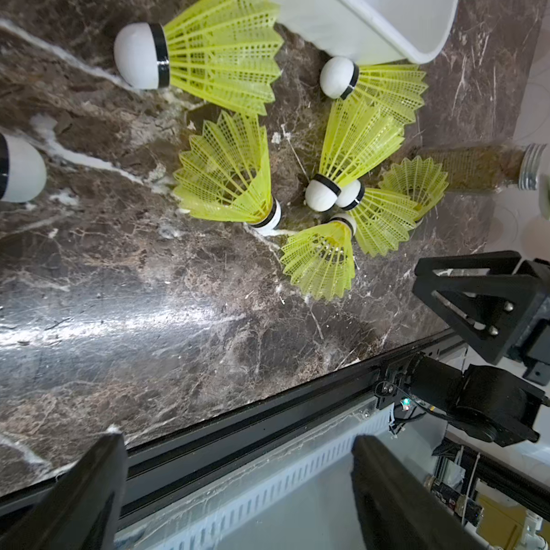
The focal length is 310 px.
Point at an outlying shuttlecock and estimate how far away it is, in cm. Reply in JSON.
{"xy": [316, 258], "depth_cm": 26.9}
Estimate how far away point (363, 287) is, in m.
0.369
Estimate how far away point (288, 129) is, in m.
0.248
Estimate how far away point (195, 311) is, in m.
0.229
